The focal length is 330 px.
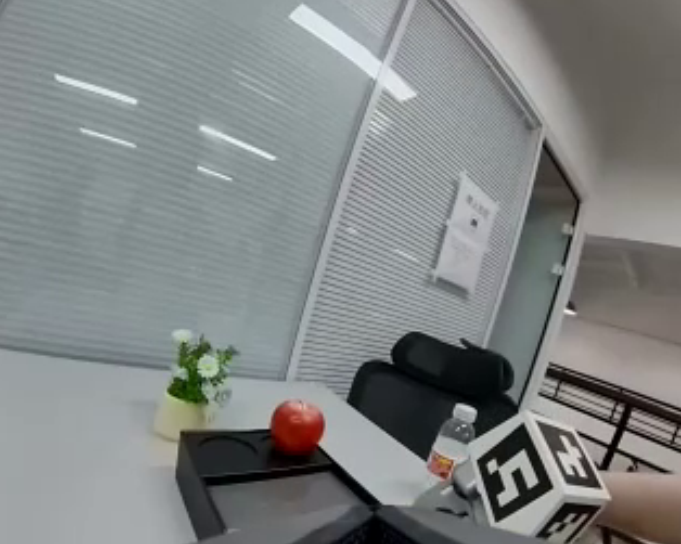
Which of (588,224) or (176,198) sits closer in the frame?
(176,198)

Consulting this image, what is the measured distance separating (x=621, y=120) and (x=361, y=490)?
3597 millimetres

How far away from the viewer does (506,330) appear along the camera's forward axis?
2306 millimetres

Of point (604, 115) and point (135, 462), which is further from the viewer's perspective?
point (604, 115)

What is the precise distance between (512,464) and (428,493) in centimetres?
10.4

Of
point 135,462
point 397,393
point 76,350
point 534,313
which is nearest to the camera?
point 135,462

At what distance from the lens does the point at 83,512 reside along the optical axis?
26.5 cm

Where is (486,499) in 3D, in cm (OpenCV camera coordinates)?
(9.9, 15.2, 17.4)

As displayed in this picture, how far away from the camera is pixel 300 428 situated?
1.377 feet

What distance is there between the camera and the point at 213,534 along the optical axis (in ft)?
0.833

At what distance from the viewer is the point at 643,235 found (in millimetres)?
1986

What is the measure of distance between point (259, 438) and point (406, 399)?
1.983 ft

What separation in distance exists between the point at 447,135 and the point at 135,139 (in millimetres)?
1132

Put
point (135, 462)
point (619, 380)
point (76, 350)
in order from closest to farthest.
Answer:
point (135, 462) → point (76, 350) → point (619, 380)

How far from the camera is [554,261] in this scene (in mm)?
2254

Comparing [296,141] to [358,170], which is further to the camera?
[358,170]

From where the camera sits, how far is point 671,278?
8.793 feet

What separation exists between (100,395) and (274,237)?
2.021 feet

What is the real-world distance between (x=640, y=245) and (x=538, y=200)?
0.911 metres

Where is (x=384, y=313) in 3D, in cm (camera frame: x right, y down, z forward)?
(17.0, 15.6, 124.3)

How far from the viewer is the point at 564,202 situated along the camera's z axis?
7.545 ft

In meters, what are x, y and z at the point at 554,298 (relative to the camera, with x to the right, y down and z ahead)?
(1.609, 0.144, 2.186)

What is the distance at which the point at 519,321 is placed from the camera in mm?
2274
